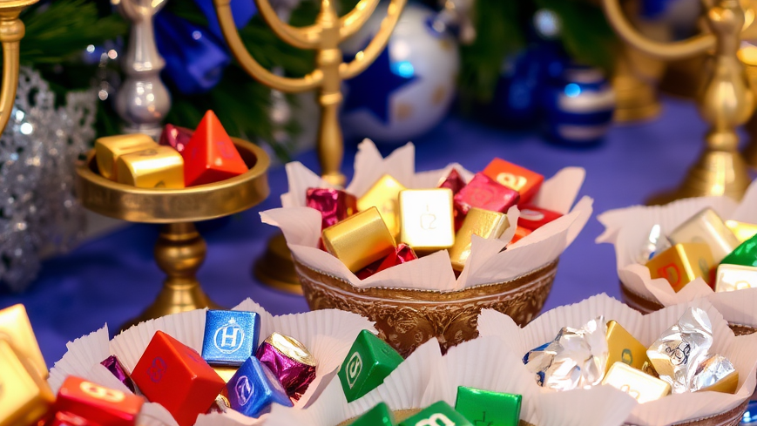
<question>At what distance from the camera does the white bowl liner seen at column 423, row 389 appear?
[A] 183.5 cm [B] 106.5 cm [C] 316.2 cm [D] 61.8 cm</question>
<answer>B</answer>
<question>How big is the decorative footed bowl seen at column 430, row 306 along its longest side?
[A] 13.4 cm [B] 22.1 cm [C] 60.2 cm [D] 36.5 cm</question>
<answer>A</answer>
